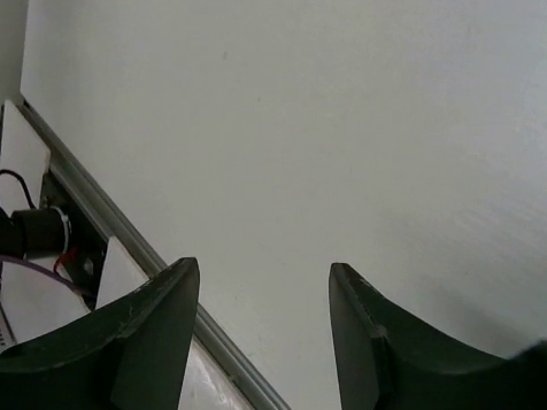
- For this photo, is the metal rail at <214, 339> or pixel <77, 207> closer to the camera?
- The metal rail at <214, 339>
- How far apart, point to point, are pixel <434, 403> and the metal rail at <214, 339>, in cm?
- 36 cm
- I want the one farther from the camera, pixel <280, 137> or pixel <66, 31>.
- Pixel <66, 31>
